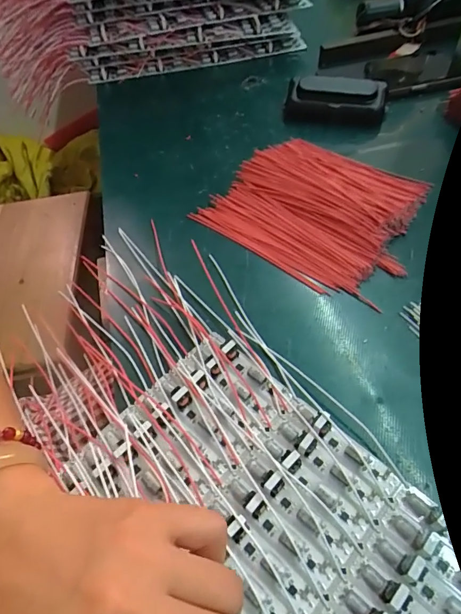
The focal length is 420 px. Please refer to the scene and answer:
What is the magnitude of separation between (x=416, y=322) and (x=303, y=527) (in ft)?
0.53

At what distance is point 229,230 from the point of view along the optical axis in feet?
1.19

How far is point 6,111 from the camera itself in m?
1.29

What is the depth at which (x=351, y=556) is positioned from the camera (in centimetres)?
21.4

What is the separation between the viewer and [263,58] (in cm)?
55.8

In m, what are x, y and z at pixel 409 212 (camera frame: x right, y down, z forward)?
(0.152, -0.080, 0.354)

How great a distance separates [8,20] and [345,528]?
69.6 cm

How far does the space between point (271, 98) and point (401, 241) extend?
27.1 centimetres

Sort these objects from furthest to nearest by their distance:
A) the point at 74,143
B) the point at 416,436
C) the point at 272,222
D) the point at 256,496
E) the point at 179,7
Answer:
the point at 74,143 → the point at 179,7 → the point at 272,222 → the point at 416,436 → the point at 256,496

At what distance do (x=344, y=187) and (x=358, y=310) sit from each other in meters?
0.12

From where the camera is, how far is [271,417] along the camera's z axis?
26.1 cm

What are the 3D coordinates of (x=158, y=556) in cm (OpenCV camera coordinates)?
(-2.8, 9.8, 16.3)

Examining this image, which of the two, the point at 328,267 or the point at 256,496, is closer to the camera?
the point at 256,496

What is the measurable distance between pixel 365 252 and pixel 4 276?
56.4 centimetres

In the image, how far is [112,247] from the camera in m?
0.35

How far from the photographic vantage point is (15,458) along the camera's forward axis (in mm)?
197

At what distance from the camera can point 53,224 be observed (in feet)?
2.43

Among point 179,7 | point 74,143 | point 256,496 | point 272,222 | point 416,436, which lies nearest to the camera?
point 256,496

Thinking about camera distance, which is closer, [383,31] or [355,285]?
[355,285]

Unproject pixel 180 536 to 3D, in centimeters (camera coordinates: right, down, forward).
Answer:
(-2.1, 9.7, 17.7)

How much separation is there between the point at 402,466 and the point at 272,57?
53.5 centimetres

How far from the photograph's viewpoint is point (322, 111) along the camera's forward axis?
1.471 ft
